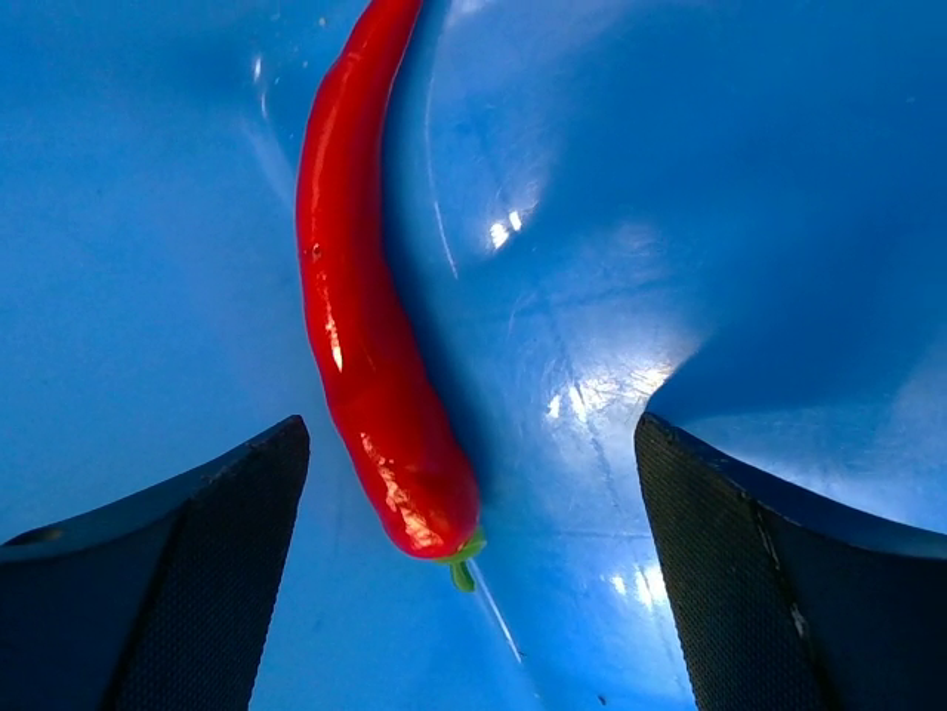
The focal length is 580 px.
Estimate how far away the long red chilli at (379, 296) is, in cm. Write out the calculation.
Physical size ≈ 13.7 cm
Edges: (349, 37), (410, 555)
Size in the image = √((410 − 349)² + (555 − 37)²) = 522 px
Depth = focal length × physical size ÷ size in the image = 580 × 13.7 ÷ 522 = 15.2 cm
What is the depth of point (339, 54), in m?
0.14
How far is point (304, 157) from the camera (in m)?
0.14
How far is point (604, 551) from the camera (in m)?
0.17
